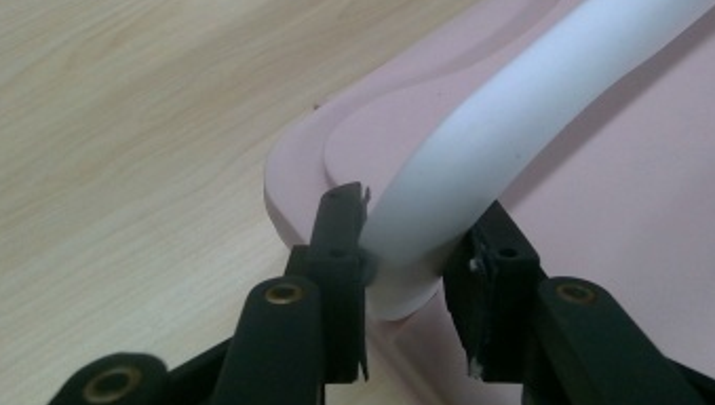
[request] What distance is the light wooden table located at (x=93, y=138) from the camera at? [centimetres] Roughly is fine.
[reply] 31
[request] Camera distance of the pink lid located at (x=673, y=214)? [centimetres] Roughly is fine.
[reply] 13
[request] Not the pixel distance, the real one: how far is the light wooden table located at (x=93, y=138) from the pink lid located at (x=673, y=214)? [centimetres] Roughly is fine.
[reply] 32
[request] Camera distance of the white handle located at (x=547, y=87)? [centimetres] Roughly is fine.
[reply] 8
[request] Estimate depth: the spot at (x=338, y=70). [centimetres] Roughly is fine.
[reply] 34
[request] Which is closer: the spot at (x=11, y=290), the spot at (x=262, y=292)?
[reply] spot at (x=262, y=292)
